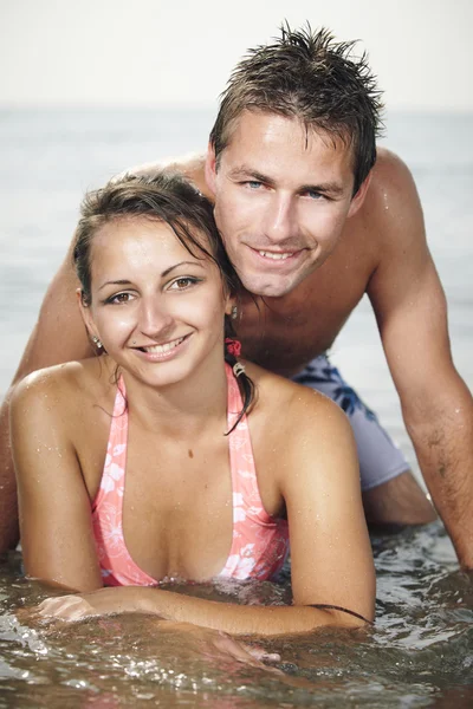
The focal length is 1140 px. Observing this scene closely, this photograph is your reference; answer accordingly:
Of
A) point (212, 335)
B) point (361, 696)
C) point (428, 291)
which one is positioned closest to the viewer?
point (361, 696)

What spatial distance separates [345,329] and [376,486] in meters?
3.01

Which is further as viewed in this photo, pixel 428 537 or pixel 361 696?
pixel 428 537

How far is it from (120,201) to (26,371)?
80 centimetres

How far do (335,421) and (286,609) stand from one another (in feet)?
1.62

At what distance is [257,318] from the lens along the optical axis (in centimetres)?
348

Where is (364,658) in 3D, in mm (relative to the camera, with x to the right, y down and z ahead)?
(289, 685, 2570)

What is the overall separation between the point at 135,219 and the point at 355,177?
0.59 meters

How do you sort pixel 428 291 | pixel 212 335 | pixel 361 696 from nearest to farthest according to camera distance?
pixel 361 696
pixel 212 335
pixel 428 291

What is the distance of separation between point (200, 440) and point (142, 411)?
17 cm

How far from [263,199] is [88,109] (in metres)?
17.2

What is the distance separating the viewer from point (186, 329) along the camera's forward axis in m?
2.75

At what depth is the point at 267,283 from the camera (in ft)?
9.58

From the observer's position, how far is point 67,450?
9.41ft

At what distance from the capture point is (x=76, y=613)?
2.61 meters

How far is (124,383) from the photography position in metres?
3.00

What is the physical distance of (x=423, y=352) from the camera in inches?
136

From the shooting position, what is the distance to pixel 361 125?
2.88m

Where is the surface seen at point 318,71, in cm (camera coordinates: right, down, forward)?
(20, -70, 284)

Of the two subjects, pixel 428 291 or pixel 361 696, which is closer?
pixel 361 696

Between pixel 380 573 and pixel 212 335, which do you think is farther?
pixel 380 573

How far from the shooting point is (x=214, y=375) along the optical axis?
9.59 ft

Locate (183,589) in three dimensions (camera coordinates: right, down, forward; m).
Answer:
(-0.14, 0.62, 2.99)
